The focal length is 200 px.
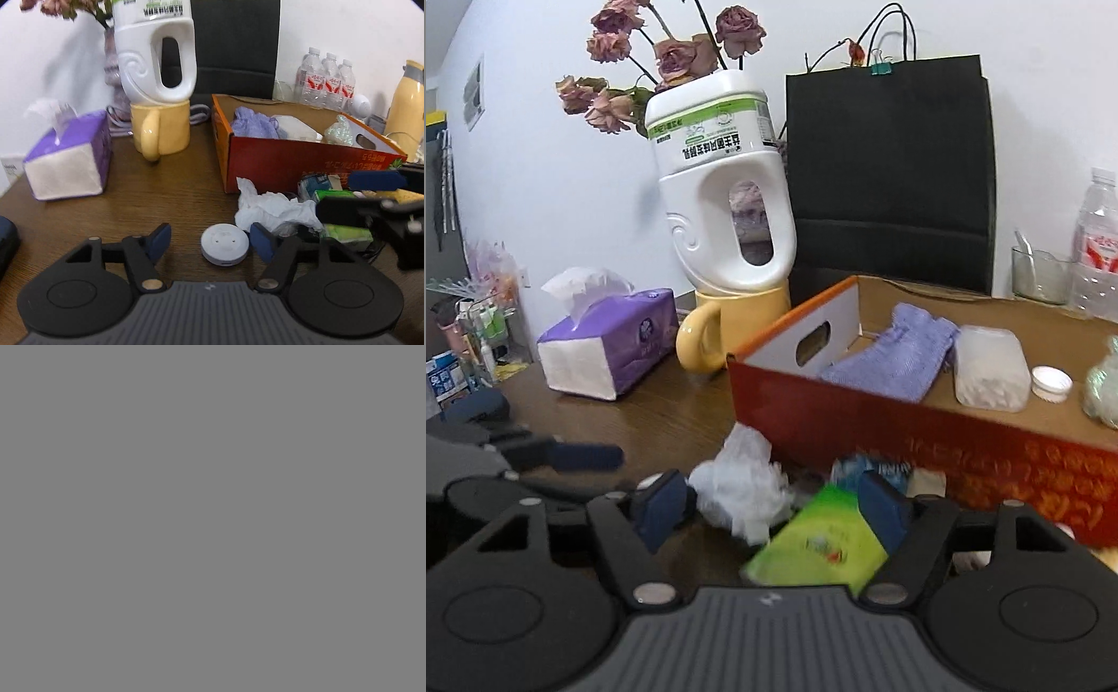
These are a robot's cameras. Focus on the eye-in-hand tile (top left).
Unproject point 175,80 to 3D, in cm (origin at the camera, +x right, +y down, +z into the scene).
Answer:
(-7.8, -21.4, 39.3)

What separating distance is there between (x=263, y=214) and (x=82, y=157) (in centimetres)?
18.8

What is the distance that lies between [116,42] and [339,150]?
0.31m

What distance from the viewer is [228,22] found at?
32.6 cm

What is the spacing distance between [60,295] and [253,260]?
143mm

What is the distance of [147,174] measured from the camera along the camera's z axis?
0.25 meters

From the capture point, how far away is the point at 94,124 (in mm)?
208

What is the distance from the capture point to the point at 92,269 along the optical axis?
0.196 feet

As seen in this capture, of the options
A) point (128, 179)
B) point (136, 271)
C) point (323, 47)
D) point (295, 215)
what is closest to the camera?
point (136, 271)

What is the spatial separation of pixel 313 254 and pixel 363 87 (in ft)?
2.32

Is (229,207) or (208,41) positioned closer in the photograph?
(229,207)

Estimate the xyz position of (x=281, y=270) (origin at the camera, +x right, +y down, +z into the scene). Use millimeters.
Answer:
(27, 36, 68)

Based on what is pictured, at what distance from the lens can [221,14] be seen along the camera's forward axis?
1.039 feet

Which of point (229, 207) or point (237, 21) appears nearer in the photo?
point (229, 207)

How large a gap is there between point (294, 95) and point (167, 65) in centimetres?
35.6

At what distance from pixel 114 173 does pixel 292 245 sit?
0.24 m

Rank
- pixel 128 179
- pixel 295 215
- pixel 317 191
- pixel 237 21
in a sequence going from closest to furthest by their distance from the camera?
1. pixel 295 215
2. pixel 317 191
3. pixel 128 179
4. pixel 237 21

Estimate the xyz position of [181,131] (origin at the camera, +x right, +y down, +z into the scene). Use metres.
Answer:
(-0.044, -0.071, 0.293)

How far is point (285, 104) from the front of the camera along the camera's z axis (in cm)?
38.4

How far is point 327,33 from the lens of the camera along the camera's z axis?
1.289ft

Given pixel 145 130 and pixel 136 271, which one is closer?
pixel 136 271

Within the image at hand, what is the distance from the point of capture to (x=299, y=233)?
157mm

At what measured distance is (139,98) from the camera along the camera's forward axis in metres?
0.24
